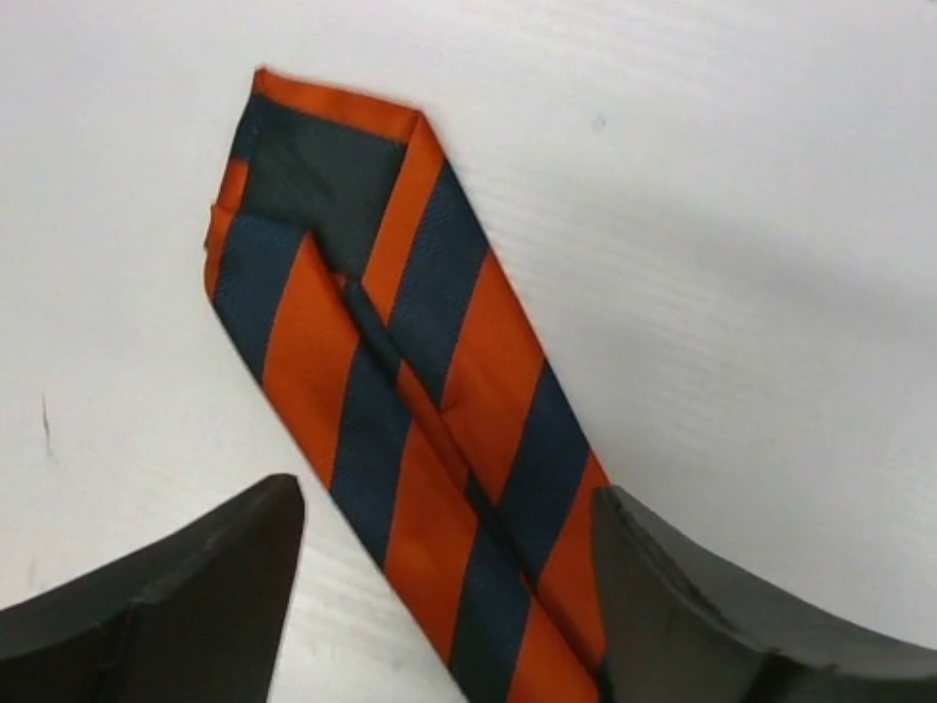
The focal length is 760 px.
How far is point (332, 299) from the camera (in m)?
0.203
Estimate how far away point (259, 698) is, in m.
0.125
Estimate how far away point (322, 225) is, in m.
0.202
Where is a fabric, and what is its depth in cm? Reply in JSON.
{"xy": [355, 284], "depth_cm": 20.3}
